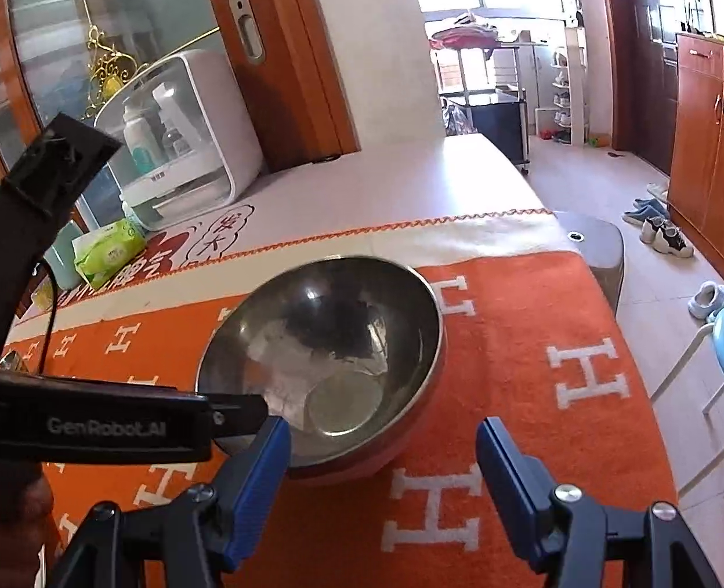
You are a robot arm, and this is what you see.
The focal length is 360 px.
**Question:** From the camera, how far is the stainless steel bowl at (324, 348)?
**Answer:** 20.1 centimetres.

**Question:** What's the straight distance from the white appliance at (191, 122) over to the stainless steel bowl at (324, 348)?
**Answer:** 49.8 centimetres.

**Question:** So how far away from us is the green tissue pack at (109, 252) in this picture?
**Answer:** 51.2 centimetres.

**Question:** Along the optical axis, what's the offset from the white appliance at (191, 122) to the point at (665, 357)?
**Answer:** 37.7 centimetres.

